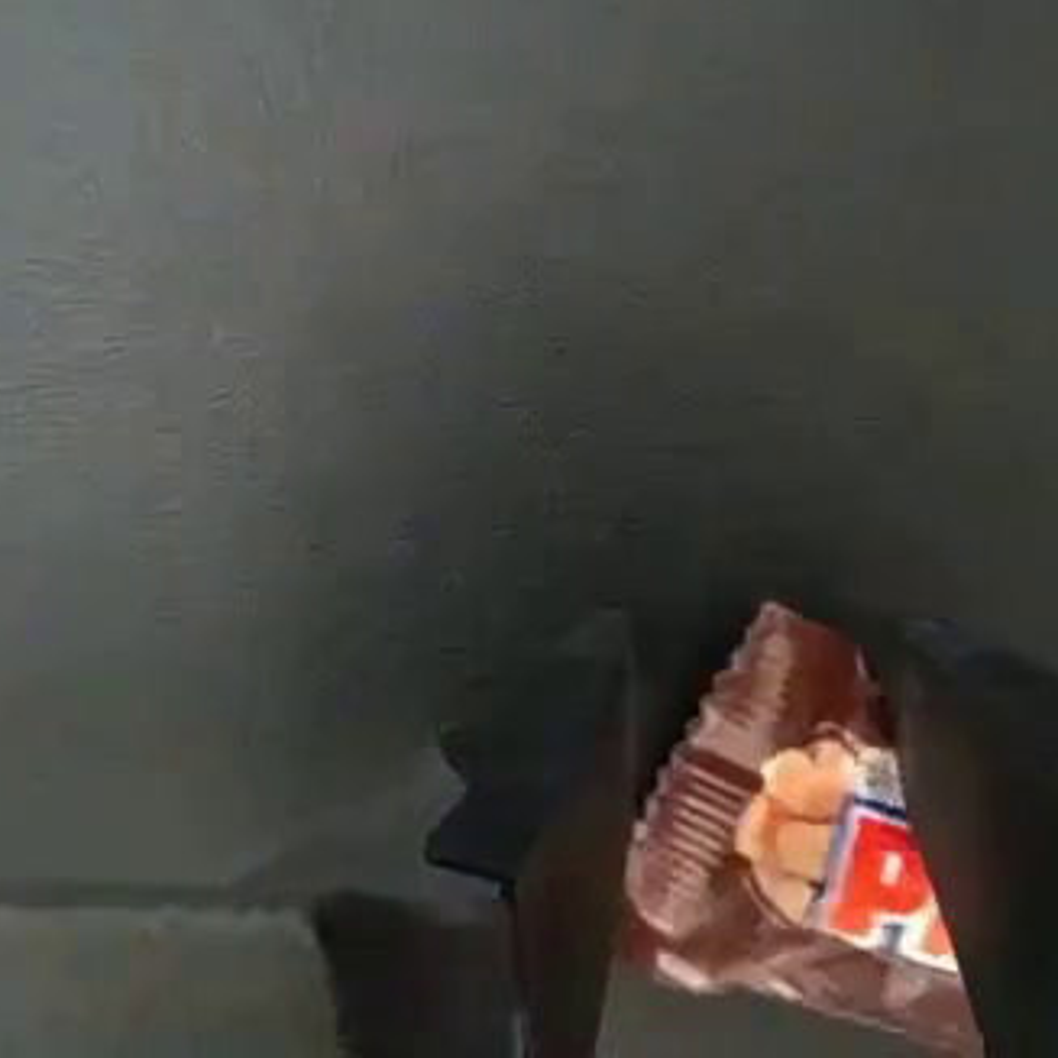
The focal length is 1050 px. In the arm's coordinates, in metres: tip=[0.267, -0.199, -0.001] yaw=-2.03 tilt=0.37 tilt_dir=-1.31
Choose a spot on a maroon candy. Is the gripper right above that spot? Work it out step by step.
Maroon candy: pixel (794, 842)
Where the gripper would land: (753, 669)
Gap right in the picture: about 0.000 m
Gap up in the picture: about -0.014 m
Picture right, in the arm's axes = (cos(yaw), sin(yaw)) = (cos(-2.03), sin(-2.03)) = (-0.443, -0.896)
Picture up, in the arm's axes = (-sin(yaw), cos(yaw)) = (0.896, -0.443)
Move = gap right * picture right + gap up * picture up = 0.000 * (-0.443, -0.896) + (-0.014) * (0.896, -0.443) = (-0.013, 0.006) m
Goal = tip + move = (0.267, -0.199) + (-0.013, 0.006) = (0.254, -0.193) m
Length of the move = sqrt((-0.013)^2 + 0.006^2) = 0.014 m
Lined up (within 0.02 m)? 0.014 < 0.02, so yes
